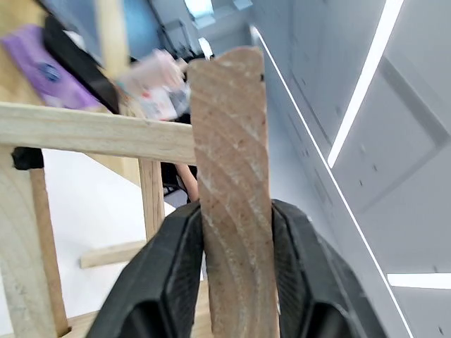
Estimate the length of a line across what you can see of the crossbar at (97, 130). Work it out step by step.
True span ≈ 2.0 cm
Opposite edges: (95, 153), (99, 114)
Span in pixels = √((99 − 95)² + (153 − 114)²) = 39 px
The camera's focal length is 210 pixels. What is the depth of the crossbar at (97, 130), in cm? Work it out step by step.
Distance from the camera = focal length × true span / span in pixels = 210 × 2.0 / 39 = 10.8 cm
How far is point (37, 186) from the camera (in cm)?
11.3
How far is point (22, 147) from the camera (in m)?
0.106
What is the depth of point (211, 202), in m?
0.080
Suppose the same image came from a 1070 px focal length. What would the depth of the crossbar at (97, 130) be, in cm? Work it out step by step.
Distance from the camera = focal length × true span / span in pixels = 1070 × 2.0 / 39 = 54.9 cm
